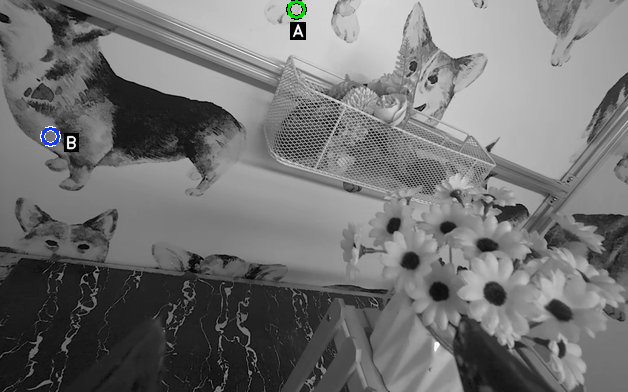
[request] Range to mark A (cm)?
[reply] 42.6 cm.
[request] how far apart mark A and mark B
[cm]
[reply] Roughly 41.2 cm in a straight line.
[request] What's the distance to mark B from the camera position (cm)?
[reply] Roughly 43.0 cm.
